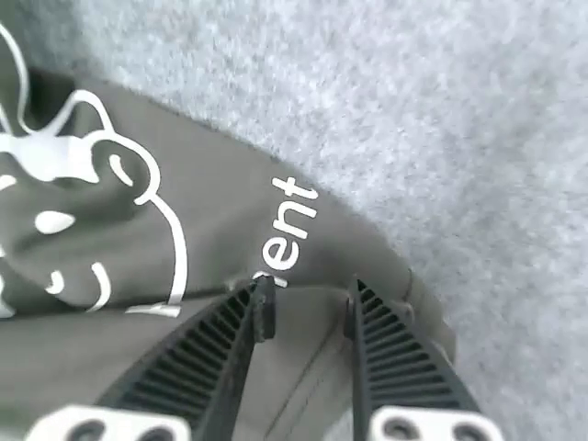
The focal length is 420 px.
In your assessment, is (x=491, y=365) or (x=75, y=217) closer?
(x=75, y=217)

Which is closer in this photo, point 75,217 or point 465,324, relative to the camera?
point 75,217

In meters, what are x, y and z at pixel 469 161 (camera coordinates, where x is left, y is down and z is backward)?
(-0.077, -0.024, -0.179)

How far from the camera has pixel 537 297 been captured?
0.189 meters

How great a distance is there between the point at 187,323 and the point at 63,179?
7.7 centimetres

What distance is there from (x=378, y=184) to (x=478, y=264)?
5.8 cm

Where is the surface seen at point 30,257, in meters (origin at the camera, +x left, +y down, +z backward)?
(0.088, 0.014, -0.143)

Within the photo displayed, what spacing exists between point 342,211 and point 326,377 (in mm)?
62

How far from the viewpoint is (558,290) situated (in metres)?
0.190

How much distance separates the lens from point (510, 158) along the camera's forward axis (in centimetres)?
18.1

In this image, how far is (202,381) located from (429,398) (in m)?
0.046

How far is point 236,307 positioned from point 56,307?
3.00 inches

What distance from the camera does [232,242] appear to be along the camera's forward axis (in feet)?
0.503

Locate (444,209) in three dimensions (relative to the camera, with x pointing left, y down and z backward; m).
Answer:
(-0.066, -0.003, -0.180)

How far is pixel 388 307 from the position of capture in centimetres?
11.5

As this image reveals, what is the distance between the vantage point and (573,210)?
7.38 inches

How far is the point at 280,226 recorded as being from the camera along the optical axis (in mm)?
155

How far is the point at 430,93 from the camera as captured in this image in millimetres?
174

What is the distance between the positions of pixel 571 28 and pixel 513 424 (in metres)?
0.179

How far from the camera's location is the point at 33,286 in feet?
0.478
